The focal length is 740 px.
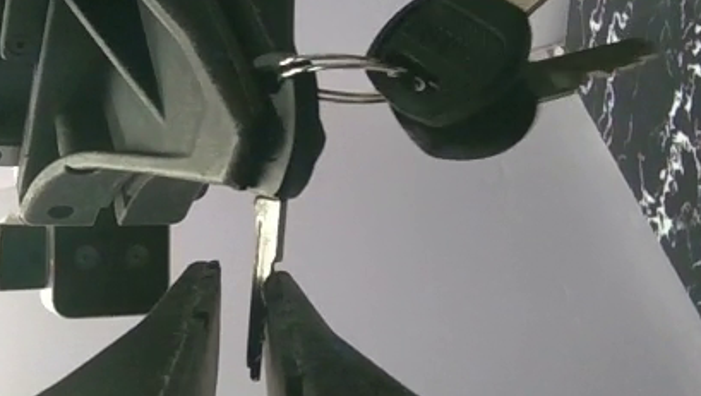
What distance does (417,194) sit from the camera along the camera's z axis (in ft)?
2.954

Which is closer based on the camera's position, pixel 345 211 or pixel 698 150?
pixel 698 150

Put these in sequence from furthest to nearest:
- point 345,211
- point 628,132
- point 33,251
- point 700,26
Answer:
1. point 345,211
2. point 628,132
3. point 700,26
4. point 33,251

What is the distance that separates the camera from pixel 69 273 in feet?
0.793

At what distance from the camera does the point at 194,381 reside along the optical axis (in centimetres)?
9.6

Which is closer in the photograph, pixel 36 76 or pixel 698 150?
pixel 36 76

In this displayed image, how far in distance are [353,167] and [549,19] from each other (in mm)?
296

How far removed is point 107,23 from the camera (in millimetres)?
157

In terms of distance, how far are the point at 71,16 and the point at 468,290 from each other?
0.698 m

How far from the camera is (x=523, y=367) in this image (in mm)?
770

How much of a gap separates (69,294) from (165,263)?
36 millimetres

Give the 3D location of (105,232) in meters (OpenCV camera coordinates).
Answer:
(-0.085, 0.012, 0.248)

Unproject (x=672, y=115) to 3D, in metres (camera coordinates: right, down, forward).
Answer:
(0.276, -0.072, 0.684)

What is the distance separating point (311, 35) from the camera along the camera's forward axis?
2.925ft

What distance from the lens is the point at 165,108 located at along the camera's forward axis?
0.144 m

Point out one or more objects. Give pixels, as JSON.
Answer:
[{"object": "key", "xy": [269, 230]}]

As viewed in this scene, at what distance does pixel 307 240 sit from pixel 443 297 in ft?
0.566

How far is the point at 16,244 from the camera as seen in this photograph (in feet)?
0.804
